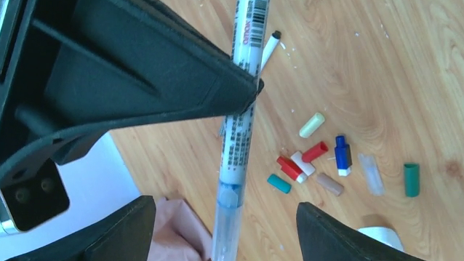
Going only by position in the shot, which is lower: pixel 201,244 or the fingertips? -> In the shot, pixel 201,244 appears lower than the fingertips.
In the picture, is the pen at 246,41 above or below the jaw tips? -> The pen at 246,41 appears above the jaw tips in the picture.
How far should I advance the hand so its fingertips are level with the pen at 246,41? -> To be level with the pen at 246,41, the gripper must still advance 2.4 cm.
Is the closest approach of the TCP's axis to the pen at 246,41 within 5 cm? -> No
